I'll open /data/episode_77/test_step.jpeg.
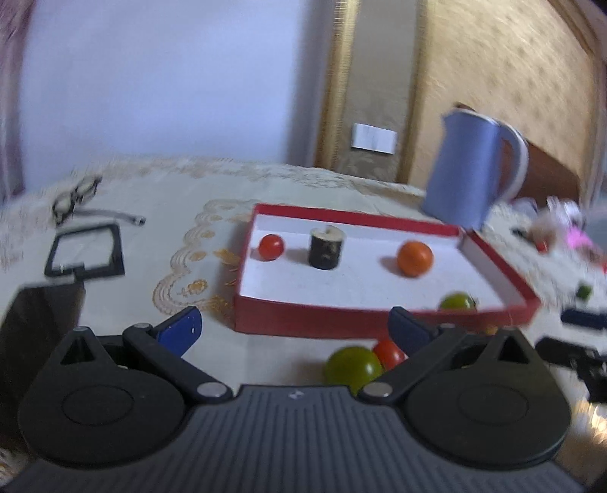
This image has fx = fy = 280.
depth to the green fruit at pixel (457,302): 21.3cm
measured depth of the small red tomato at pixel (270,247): 28.6cm
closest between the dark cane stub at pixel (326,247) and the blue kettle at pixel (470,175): The dark cane stub
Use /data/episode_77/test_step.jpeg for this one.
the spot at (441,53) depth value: 90.0cm
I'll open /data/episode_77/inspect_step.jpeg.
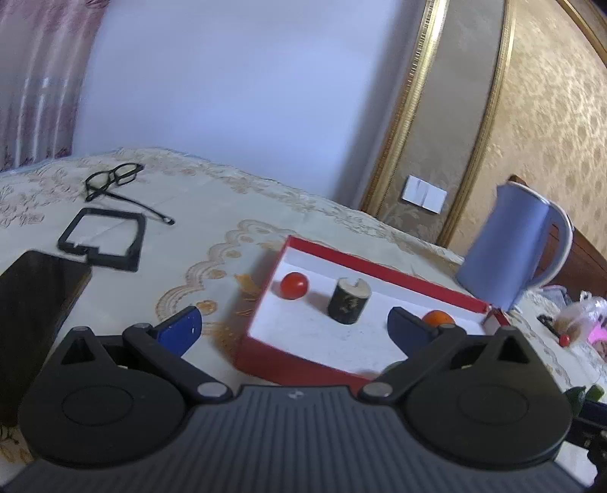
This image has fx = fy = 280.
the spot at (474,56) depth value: 74.1cm
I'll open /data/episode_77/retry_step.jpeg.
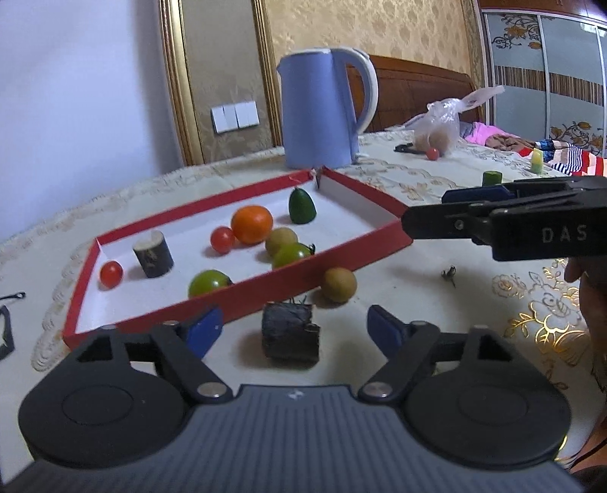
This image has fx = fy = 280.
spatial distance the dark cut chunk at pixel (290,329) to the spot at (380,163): 45.7cm
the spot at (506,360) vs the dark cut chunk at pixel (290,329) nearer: The spot at (506,360)
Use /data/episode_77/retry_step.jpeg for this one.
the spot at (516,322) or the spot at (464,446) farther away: The spot at (516,322)
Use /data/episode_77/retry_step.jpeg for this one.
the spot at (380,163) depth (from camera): 52.0cm
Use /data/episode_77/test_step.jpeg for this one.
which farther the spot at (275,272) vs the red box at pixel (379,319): The spot at (275,272)
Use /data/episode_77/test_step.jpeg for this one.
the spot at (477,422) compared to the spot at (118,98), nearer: The spot at (477,422)
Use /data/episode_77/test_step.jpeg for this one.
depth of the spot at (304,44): 84.4cm
